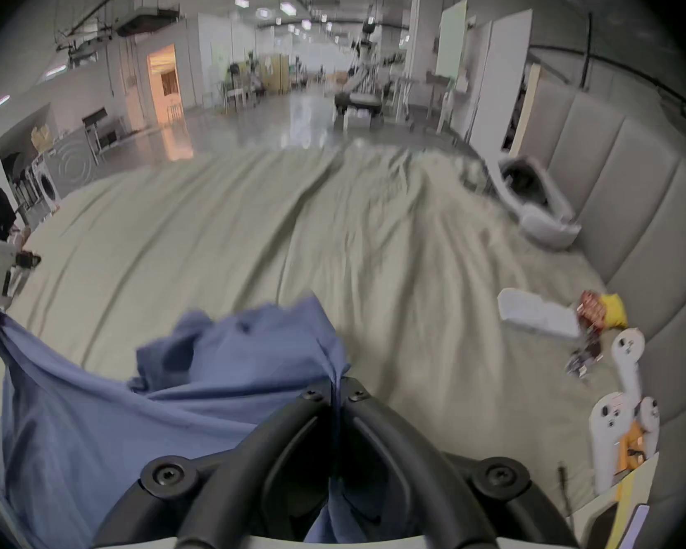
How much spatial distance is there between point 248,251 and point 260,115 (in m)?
4.387

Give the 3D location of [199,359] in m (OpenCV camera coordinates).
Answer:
(-0.129, 0.076, 0.177)

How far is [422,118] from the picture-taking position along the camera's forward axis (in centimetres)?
339.5

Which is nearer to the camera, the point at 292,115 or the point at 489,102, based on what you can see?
the point at 489,102

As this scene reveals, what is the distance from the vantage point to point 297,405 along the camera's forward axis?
7.9 centimetres

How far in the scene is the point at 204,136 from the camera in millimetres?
2776

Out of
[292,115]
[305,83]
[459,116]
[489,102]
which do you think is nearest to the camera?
[489,102]

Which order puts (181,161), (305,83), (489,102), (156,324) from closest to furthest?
(156,324)
(181,161)
(489,102)
(305,83)

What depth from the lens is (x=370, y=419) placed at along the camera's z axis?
7.1 cm

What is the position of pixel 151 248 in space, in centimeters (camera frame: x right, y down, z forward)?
(-30.0, -4.4, 28.8)

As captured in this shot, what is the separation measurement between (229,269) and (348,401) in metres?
0.241

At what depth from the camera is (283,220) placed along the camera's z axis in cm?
33.4

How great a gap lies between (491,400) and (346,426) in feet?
0.603

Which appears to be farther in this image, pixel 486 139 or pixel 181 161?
pixel 486 139

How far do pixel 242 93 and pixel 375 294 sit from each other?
5503 millimetres

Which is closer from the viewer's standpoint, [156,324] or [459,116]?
[156,324]

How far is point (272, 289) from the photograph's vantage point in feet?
0.825

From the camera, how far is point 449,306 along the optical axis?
0.247 meters

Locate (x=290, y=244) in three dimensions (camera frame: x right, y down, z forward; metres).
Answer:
(-0.068, -0.039, 0.301)

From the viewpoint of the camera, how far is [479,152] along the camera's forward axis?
214.4cm

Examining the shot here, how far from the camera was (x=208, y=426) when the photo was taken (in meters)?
0.133

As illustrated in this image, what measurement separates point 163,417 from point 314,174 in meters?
0.453

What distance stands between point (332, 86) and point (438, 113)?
8.969 ft
